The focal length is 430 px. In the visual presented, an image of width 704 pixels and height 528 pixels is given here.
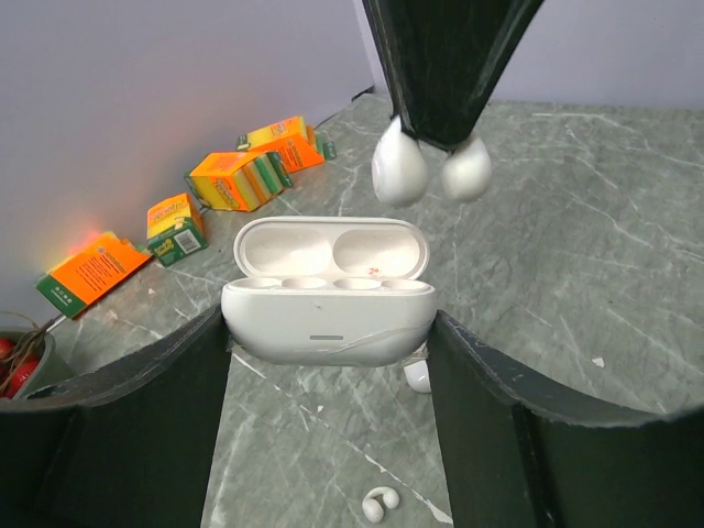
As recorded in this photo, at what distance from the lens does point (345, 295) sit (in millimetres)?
126

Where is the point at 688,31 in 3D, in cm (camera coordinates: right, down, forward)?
(42.9, -30.0, 54.4)

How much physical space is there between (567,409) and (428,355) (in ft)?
0.254

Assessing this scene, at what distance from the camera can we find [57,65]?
1.905 feet

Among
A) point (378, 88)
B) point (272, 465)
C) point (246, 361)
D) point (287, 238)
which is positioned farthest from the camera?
point (378, 88)

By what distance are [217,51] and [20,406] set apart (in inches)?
30.78

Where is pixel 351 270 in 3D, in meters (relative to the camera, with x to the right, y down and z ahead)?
(0.000, 0.001, 0.150)

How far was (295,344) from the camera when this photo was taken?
5.07 inches

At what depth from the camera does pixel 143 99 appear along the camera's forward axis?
26.30 inches

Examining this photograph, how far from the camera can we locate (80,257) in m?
0.620

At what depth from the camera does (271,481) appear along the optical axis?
1.193ft

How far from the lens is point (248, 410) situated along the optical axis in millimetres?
423

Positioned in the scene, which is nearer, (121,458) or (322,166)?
(121,458)

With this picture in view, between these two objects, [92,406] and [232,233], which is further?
[232,233]

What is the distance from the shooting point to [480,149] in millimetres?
101

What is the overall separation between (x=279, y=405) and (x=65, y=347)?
369mm

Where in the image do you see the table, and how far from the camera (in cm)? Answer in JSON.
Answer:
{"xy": [572, 253], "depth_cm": 44.5}

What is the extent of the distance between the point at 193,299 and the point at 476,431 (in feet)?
1.797
